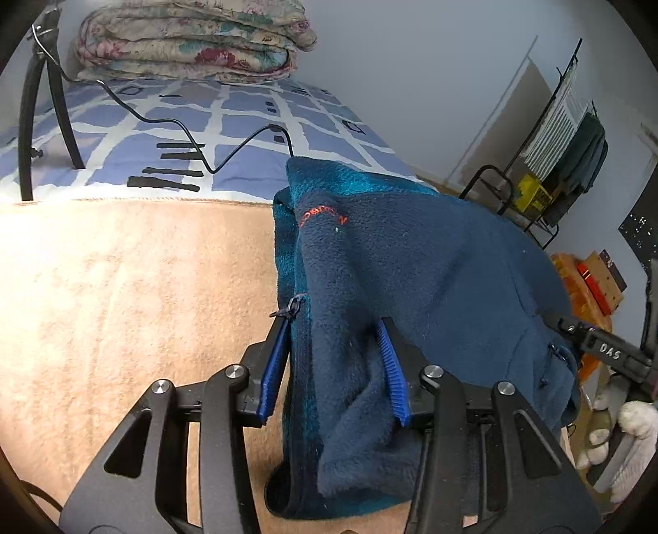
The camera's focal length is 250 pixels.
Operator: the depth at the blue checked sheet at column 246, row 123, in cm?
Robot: Maybe 36.4 centimeters.
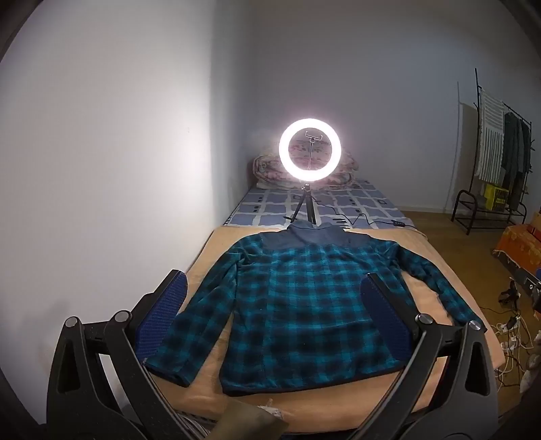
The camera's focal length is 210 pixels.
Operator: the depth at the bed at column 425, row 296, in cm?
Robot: Maybe 46.6 centimeters.
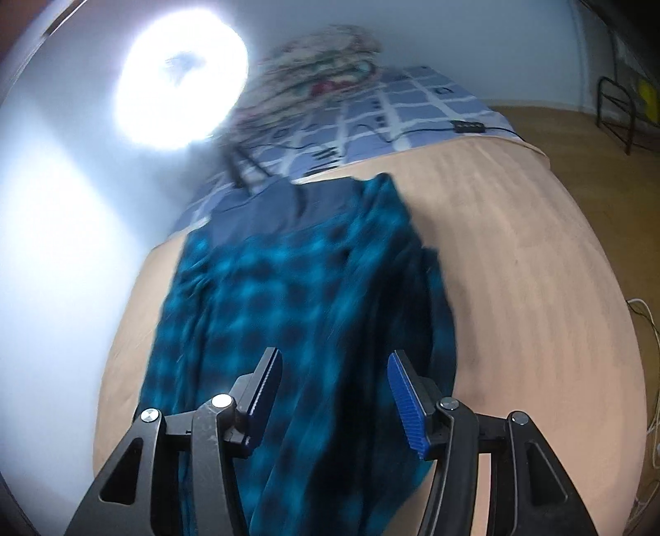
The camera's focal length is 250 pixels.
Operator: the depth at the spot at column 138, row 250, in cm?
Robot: Maybe 59.0 centimeters.
